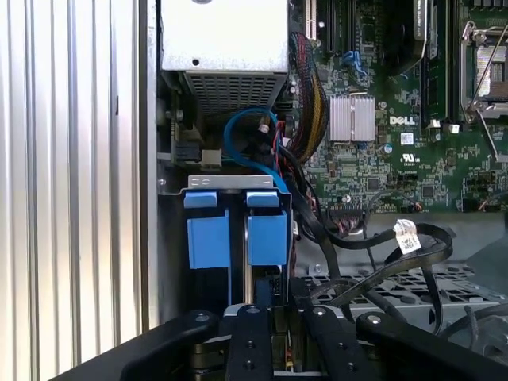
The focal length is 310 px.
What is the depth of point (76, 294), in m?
0.312
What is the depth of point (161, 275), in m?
0.165
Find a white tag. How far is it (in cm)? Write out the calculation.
Position in the image: (405, 228)
Opposite edges: (396, 238), (416, 233)
Span in pixels = sqrt((416 - 396)^2 + (238 - 233)^2) = 21 px
Actual span ≈ 1.3 cm
Distance = focal length * actual span / span in pixels = 310 * 1.3 / 21 = 19.2 cm
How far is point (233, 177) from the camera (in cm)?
16.4
